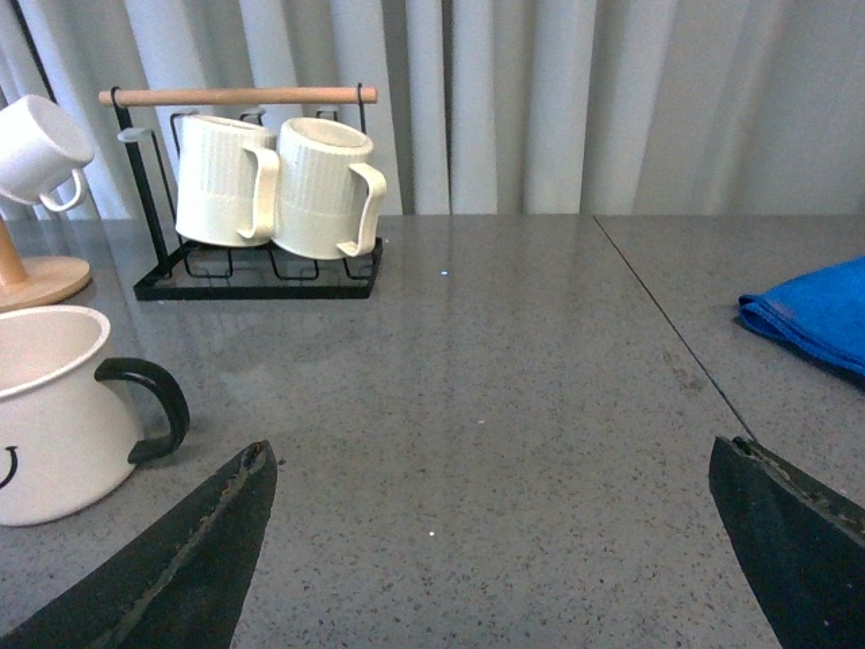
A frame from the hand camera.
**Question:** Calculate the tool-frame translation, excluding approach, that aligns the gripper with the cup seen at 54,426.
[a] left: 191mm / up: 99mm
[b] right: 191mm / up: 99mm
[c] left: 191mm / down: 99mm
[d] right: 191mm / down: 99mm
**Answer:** c

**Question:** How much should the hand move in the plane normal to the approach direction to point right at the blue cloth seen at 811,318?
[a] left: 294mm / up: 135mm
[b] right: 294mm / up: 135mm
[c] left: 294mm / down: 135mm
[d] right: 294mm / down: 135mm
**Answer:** d

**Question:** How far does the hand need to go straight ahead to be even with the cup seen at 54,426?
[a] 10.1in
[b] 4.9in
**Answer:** b

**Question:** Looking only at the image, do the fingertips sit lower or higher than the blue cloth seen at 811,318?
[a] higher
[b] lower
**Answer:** b

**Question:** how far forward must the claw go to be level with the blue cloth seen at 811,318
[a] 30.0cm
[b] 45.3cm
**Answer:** a

